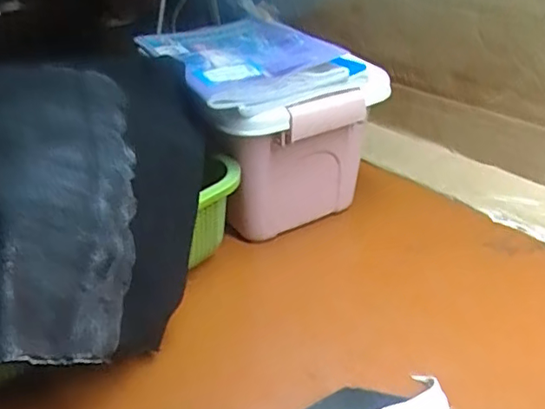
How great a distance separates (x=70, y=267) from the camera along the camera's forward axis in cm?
37.8

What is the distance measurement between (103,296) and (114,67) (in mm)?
265

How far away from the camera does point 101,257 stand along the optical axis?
39.6 centimetres

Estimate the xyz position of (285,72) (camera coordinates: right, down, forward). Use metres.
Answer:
(0.012, -0.121, 0.511)

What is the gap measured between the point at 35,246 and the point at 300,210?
1.039ft

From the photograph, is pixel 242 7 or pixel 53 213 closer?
pixel 53 213

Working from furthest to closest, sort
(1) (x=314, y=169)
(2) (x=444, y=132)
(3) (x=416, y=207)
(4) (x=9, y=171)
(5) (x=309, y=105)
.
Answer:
(2) (x=444, y=132)
(3) (x=416, y=207)
(1) (x=314, y=169)
(5) (x=309, y=105)
(4) (x=9, y=171)

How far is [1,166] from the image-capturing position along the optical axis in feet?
1.259

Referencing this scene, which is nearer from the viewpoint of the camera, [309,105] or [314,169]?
[309,105]

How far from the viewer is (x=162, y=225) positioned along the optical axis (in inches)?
18.39

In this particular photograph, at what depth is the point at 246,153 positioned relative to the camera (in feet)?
1.710

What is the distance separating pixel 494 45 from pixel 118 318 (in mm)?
454

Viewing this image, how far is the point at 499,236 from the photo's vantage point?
600mm

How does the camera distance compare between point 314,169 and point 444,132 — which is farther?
point 444,132

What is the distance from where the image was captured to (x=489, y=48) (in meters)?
0.579

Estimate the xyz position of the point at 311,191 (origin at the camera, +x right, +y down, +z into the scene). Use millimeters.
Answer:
(43, -15, 606)

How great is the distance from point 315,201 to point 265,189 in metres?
0.077

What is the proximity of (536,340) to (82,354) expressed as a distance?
37.8 centimetres

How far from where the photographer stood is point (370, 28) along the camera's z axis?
2.265 ft

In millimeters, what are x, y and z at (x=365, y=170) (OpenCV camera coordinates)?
(120, -44, 715)

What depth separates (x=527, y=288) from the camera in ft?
1.777

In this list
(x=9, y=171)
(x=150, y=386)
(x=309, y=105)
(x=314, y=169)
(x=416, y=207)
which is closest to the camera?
(x=9, y=171)

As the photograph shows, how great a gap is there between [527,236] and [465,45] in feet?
0.710
